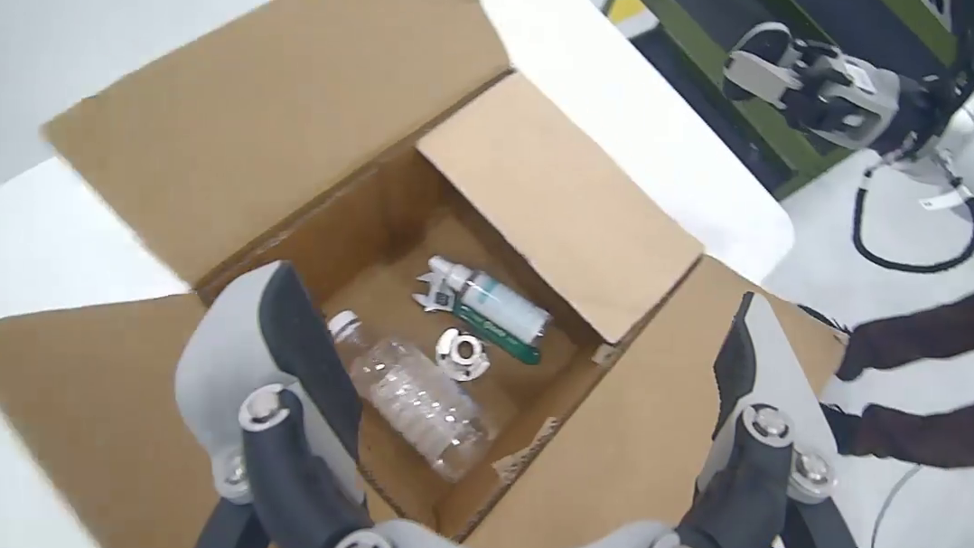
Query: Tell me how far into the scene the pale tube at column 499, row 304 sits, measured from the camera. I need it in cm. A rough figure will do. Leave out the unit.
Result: 44
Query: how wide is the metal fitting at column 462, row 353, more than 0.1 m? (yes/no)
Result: No
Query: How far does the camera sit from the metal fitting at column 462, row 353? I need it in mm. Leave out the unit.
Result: 444
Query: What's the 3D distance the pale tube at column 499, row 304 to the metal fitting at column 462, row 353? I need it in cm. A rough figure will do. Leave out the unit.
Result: 6
